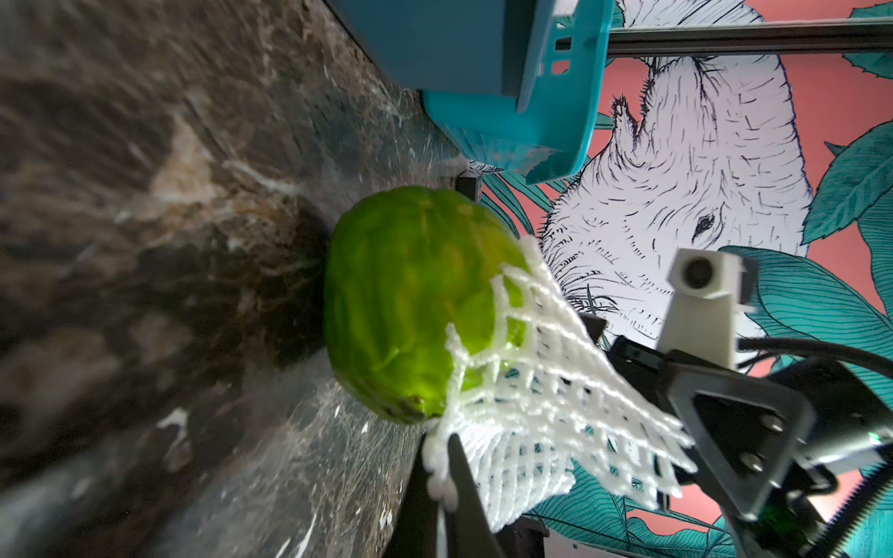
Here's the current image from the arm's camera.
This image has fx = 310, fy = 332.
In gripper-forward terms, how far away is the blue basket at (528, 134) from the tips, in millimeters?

Roughly 147 millimeters ahead of the tips.

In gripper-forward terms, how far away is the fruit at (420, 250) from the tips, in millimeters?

Roughly 15 millimeters ahead of the tips.

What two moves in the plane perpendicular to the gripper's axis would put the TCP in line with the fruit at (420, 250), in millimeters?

The sideways and vertical offset from the gripper's axis to the fruit at (420, 250) is 5 millimeters to the left and 54 millimeters up.

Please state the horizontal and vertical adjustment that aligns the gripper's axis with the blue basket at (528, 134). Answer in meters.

Go 0.056 meters to the right and 0.071 meters up.

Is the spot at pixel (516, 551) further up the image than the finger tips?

No.

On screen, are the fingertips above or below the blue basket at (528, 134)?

In the 2D image, the fingertips are below the blue basket at (528, 134).

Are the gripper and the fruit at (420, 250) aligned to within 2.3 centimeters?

no

